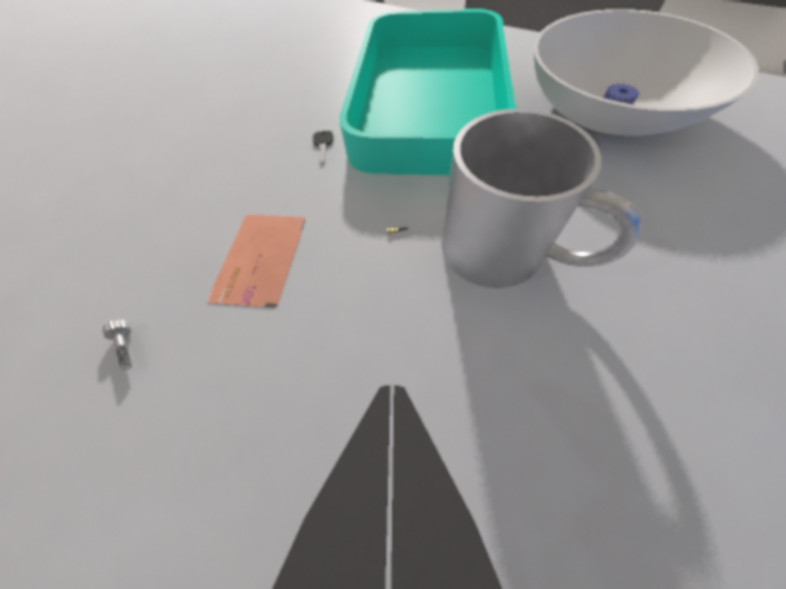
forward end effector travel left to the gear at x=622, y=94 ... 26.6 cm
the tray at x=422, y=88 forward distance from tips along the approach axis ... 31.9 cm
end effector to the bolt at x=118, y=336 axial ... 8.9 cm
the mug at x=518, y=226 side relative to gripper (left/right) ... right
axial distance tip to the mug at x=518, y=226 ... 7.8 cm
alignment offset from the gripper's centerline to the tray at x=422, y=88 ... right 3.0 cm and up 15.2 cm
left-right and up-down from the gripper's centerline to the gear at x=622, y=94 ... right 21.9 cm and up 13.6 cm
